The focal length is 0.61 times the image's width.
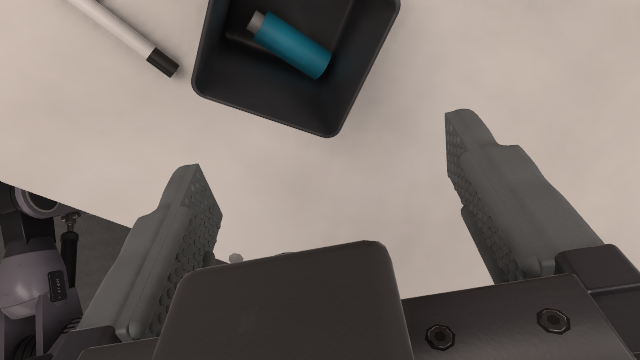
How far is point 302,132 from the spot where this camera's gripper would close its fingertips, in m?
0.238

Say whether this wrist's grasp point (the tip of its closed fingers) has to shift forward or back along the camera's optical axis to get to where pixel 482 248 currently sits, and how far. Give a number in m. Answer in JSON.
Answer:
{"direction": "back", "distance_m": 0.038}

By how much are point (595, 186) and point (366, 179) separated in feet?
0.860

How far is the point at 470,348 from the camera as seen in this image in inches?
2.45

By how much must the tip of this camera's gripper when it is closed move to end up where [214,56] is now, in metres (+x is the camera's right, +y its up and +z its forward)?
(-0.080, 0.086, 0.134)

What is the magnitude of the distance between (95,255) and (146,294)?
1680mm

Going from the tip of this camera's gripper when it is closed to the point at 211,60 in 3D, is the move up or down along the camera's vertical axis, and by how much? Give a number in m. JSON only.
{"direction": "up", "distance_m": 0.081}

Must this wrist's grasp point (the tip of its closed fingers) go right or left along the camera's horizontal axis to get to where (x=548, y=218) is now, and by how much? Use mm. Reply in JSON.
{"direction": "right", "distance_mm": 51}

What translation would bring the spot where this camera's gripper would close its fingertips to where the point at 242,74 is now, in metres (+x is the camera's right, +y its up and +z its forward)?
(-0.059, 0.073, 0.133)

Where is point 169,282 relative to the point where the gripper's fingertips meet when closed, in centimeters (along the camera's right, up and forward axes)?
(-4.7, -3.5, -4.1)

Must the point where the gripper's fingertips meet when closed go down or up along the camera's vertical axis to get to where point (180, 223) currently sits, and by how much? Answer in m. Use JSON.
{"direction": "down", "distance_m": 0.019}

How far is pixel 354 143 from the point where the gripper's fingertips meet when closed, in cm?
24.8

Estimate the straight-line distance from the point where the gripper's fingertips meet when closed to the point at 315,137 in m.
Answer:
0.240

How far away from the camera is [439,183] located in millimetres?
437

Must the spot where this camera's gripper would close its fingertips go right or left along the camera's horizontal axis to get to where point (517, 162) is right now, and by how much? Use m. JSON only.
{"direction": "right", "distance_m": 0.054}

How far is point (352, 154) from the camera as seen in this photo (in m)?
0.409

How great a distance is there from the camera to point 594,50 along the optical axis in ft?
1.159

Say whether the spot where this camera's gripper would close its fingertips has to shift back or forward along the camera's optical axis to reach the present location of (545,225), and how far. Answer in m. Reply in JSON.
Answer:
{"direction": "back", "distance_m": 0.068}

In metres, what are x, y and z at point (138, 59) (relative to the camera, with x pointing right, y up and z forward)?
(-0.157, 0.104, 0.342)

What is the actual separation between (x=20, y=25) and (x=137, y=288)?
12.98 inches
